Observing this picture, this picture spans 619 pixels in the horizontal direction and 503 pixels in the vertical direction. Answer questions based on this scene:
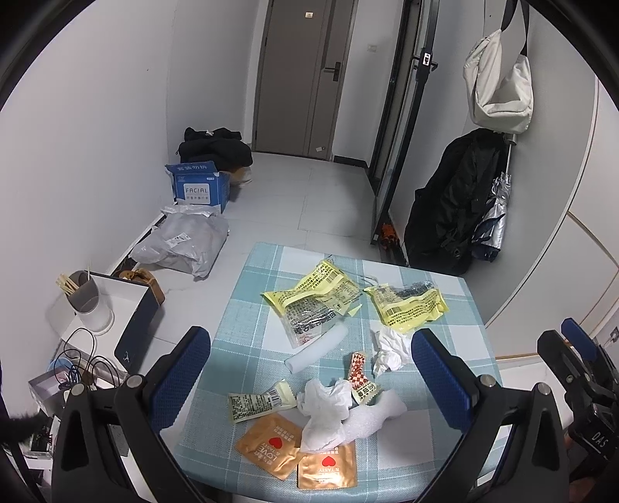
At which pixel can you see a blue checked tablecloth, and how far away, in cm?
[457, 310], 37.4 cm

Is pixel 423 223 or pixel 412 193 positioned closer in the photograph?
pixel 423 223

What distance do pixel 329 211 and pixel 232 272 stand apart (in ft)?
2.511

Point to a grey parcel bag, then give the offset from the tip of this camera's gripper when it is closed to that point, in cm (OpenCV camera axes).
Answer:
(186,244), offset (-48.1, -11.2, 72.0)

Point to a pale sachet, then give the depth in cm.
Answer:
[257, 402], 22.4 cm

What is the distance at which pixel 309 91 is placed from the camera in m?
1.888

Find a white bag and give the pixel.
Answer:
(499,83)

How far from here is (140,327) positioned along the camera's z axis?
1.735 ft

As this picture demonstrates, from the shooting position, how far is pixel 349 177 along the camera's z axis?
2015 millimetres

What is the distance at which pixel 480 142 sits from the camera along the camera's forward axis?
41.8 cm

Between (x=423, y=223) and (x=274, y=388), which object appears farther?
(x=423, y=223)

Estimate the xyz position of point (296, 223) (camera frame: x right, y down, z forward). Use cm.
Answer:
(-6.7, -22.6, 131.6)

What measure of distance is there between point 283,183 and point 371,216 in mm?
700

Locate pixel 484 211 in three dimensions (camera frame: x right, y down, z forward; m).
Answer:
(0.428, -0.127, 0.454)

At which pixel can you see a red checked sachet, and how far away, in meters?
[360, 377], 0.257 meters

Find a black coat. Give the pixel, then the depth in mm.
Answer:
(453, 209), 499 mm

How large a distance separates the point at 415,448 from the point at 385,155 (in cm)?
199.5

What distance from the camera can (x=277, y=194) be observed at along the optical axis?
157.2cm

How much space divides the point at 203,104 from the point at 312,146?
4.321 feet

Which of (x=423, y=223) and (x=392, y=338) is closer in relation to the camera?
(x=392, y=338)

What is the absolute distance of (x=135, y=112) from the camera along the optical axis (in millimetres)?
640

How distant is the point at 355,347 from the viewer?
0.305 m

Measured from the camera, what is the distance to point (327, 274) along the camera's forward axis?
351 millimetres
